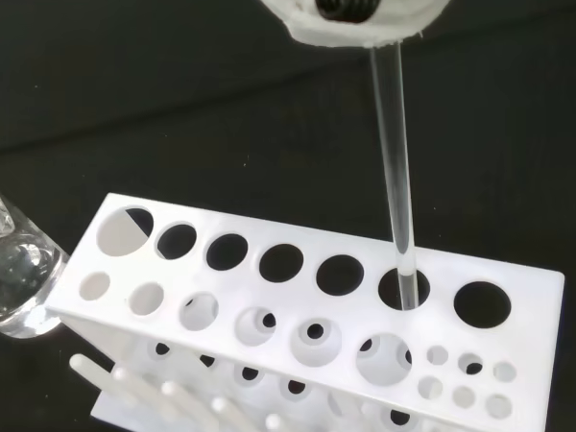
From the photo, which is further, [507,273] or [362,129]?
[362,129]

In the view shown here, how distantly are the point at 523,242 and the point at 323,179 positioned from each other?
0.445 ft

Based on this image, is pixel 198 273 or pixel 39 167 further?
pixel 39 167

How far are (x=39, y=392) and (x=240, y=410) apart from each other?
13.4 cm

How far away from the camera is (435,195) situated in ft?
1.253

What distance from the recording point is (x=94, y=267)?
0.970 ft

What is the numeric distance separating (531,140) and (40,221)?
35.5 centimetres

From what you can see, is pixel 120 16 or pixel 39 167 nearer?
pixel 39 167

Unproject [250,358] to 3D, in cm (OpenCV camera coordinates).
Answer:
(-1.6, 6.1, 25.0)

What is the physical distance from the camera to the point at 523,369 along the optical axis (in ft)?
0.725

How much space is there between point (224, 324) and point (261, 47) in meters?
0.309

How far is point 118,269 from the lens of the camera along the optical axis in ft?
0.955

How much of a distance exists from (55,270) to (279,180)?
0.526 ft

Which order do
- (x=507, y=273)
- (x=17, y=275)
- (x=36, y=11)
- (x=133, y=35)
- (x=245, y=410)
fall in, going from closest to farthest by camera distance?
(x=507, y=273), (x=245, y=410), (x=17, y=275), (x=133, y=35), (x=36, y=11)

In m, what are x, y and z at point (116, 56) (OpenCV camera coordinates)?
(-0.157, -0.147, 0.540)

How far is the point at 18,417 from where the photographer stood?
359 mm

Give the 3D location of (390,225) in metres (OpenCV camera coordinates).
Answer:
(0.066, 0.006, 0.377)

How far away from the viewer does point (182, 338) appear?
26.2 centimetres

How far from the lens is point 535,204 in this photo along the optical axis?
0.363 metres

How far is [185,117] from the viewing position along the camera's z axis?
1.556 ft

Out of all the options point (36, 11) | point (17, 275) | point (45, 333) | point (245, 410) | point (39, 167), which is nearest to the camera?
point (245, 410)

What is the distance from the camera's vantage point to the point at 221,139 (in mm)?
452

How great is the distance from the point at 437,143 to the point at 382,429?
19.8 cm
